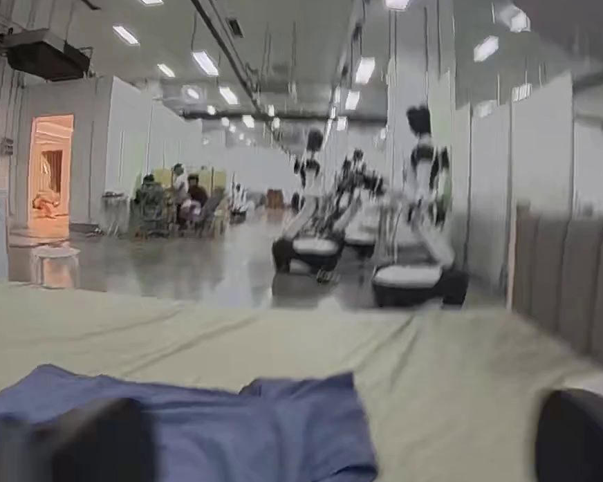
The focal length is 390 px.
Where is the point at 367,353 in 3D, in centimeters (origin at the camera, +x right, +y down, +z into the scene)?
(15.5, 27.1, 91.0)

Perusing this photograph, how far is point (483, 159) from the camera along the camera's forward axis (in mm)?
3981

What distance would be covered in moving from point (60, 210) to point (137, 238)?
229.0cm

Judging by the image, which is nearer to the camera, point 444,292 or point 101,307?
point 101,307

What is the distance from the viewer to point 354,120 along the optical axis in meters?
8.731

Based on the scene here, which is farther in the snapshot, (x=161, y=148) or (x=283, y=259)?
(x=161, y=148)

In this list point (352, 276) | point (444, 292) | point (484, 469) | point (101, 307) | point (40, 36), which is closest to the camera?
point (484, 469)

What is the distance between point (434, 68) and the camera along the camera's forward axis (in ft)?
20.064

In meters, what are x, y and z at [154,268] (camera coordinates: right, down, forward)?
(-1.775, 0.342, 4.557)

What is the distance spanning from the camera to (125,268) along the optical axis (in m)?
4.428

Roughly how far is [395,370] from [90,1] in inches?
396.52

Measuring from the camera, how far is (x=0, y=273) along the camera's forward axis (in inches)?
103.54

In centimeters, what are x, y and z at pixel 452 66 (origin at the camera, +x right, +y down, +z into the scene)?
(259.3, -304.5, 604.6)

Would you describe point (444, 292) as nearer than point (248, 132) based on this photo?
Yes

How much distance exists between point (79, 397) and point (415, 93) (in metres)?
6.711

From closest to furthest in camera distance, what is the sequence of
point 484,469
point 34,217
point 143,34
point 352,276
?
point 484,469
point 352,276
point 34,217
point 143,34

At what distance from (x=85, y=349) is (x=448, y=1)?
7.517m

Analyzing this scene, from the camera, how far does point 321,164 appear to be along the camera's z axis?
178.42 inches

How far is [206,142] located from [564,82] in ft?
25.714

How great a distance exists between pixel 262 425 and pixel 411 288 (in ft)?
7.488

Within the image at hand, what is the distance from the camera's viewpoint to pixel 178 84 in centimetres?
870.7

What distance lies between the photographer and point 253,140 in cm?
897.4

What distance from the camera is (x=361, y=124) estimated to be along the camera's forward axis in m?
8.755
